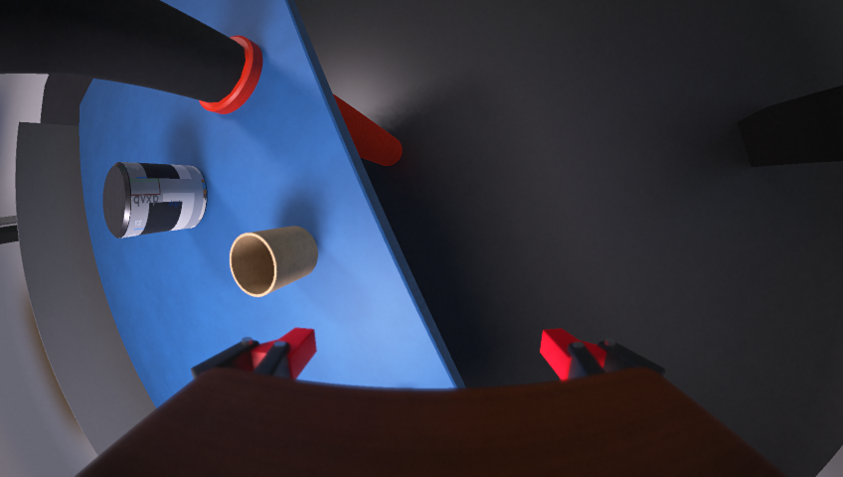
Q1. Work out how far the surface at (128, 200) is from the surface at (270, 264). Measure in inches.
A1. 6.1

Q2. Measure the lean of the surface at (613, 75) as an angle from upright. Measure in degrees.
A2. 90

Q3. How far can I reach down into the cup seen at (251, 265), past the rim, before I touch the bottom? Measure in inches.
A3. 2.3

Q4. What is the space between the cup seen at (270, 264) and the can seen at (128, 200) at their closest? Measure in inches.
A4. 4.2

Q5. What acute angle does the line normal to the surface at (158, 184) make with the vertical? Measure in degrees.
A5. 90

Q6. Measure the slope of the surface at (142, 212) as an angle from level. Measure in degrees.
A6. 90

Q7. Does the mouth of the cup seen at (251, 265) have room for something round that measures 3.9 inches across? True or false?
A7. false

